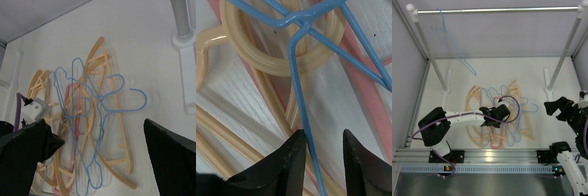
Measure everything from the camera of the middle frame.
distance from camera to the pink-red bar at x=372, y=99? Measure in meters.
Roughly 0.152 m.
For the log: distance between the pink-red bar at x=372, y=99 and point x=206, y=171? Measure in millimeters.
Roughly 146 mm.
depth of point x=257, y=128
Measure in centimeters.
Roughly 17.8 cm.
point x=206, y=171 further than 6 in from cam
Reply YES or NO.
YES.
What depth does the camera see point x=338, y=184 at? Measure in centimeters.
Roughly 18.1 cm.
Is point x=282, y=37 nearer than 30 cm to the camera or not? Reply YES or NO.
YES.
